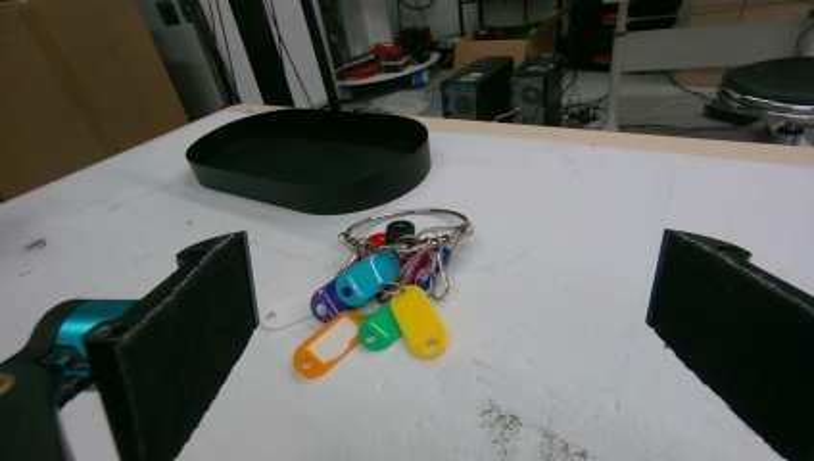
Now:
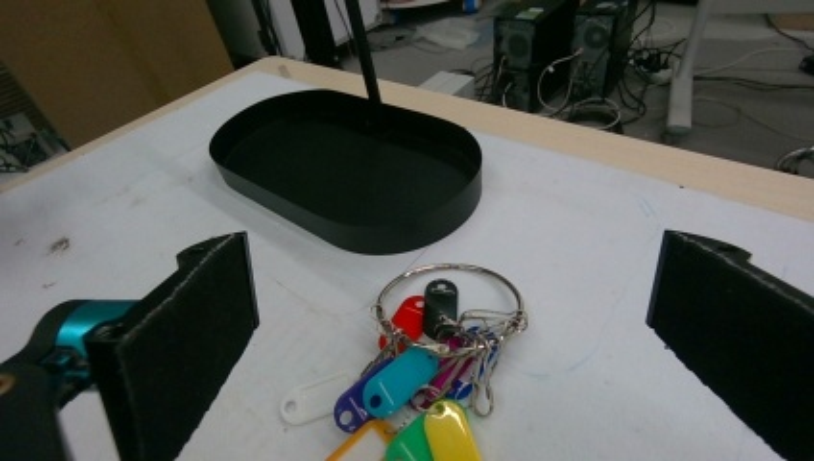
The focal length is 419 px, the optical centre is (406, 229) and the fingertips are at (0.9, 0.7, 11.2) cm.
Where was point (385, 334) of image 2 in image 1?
[352, 251]
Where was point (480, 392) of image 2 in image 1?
[437, 281]
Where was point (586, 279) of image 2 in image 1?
[521, 205]
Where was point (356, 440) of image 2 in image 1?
[331, 326]
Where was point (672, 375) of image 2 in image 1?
[594, 253]
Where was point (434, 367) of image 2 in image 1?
[396, 269]
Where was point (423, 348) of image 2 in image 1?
[385, 249]
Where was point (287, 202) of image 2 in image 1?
[259, 179]
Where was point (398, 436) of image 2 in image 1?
[368, 318]
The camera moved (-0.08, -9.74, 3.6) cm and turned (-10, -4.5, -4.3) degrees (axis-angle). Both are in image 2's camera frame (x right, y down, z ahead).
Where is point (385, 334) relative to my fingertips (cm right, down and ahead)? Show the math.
Same point in image 1: (352, 251)
Lens distortion: small
Without the rotation = (352, 251) rotated by (10, 4.5, 4.3) degrees = (386, 175)
Parallax in y = 175 - 334 = -159 px
Pixels from centre = 175 - 229 = -54 px
Depth = (focal length * move down - pixels from centre * move ahead) / parallax = (419 * (-9.74) - (-54) * 3.6) / (-159) = (-4081.06 - (-194.4)) / (-159) = -3886.66 / (-159) = 24.4 cm
Right of the camera = (x - centre x) * depth / focal length = (385 - 406) * 24.4 / 419 = -1.2 cm
Down from the camera = (y - centre y) * depth / focal length = (334 - 229) * 24.4 / 419 = 6.1 cm
From the fingertips = (right, down, depth) - fingertips = (-1.2, 6.1, 24.4) - (0.9, 0.7, 11.2) = (-2.1, 5.4, 13.2) cm
Between the fingers? no
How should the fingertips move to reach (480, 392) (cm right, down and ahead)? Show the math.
Same point in image 1: (437, 281)
Lens distortion: small
Without the rotation = (437, 281) rotated by (10, 4.5, 4.3) degrees = (469, 211)
Parallax in y = 211 - 392 = -181 px
Pixels from centre = 211 - 229 = -18 px
Depth = (focal length * move down - pixels from centre * move ahead) / parallax = (419 * (-9.74) - (-18) * 3.6) / (-181) = (-4081.06 - (-64.8)) / (-181) = -4016.26 / (-181) = 22.2 cm
Right of the camera = (x - centre x) * depth / focal length = (480 - 406) * 22.2 / 419 = 3.9 cm
Down from the camera = (y - centre y) * depth / focal length = (392 - 229) * 22.2 / 419 = 8.6 cm
From the fingertips = (right, down, depth) - fingertips = (3.9, 8.6, 22.2) - (0.9, 0.7, 11.2) = (3.0, 7.9, 11.0) cm
Between the fingers? no
